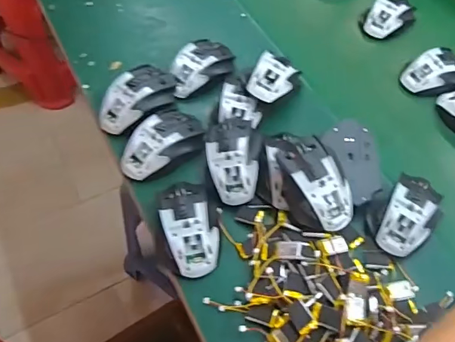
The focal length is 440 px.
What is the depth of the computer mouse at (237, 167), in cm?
55.2
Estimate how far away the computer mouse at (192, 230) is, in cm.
50.5
